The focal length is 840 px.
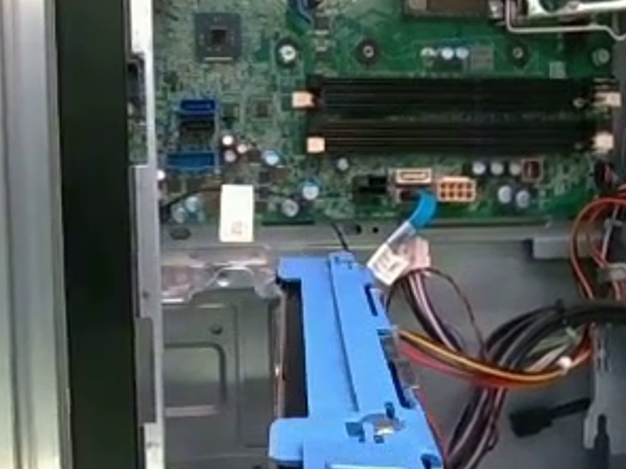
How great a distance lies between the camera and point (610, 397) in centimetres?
38.9

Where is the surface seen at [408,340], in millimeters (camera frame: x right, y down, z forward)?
(41, 46, 364)

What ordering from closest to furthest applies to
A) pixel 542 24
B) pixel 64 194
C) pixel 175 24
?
pixel 64 194, pixel 175 24, pixel 542 24

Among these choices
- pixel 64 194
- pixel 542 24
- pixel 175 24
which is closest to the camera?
pixel 64 194

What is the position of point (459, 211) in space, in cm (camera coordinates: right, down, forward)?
(7.2, -1.1, 41.7)

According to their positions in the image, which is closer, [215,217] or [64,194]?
[64,194]

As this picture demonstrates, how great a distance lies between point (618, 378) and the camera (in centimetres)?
38.9

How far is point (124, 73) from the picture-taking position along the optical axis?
237 millimetres

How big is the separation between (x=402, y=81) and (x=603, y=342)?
154 millimetres

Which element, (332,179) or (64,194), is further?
(332,179)

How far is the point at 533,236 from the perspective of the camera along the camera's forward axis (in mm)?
433

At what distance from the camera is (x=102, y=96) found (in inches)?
9.27

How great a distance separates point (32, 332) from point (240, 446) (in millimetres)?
118

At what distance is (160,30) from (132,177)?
17.0 cm

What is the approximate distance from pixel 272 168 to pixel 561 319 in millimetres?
151

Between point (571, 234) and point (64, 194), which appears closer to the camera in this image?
point (64, 194)

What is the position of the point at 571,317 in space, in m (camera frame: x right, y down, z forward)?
(0.118, 0.038, 0.385)

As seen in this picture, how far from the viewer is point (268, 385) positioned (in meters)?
0.421

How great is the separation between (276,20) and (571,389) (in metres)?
0.242

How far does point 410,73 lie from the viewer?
1.348 ft

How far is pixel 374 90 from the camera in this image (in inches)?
15.88

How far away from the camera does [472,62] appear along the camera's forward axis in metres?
0.416

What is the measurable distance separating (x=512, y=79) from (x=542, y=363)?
138 millimetres
